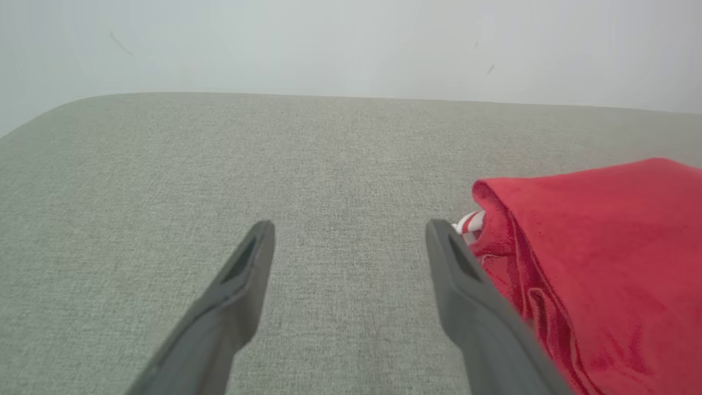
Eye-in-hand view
Which one is farther, camera-wise: the point at x=606, y=265 or the point at x=185, y=254?
A. the point at x=606, y=265 B. the point at x=185, y=254
B
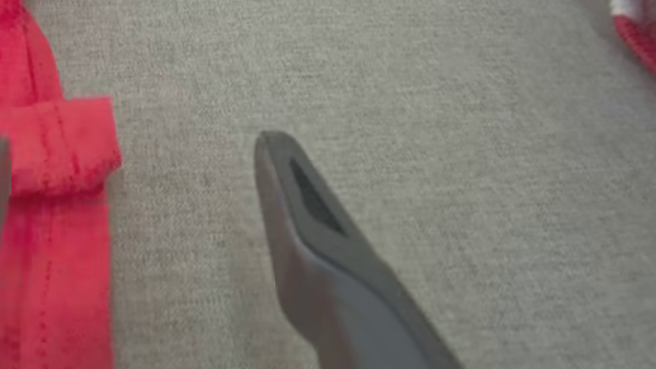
Which one is farther, camera-wise: the point at x=429, y=47 or the point at x=31, y=311?
A. the point at x=429, y=47 B. the point at x=31, y=311
A
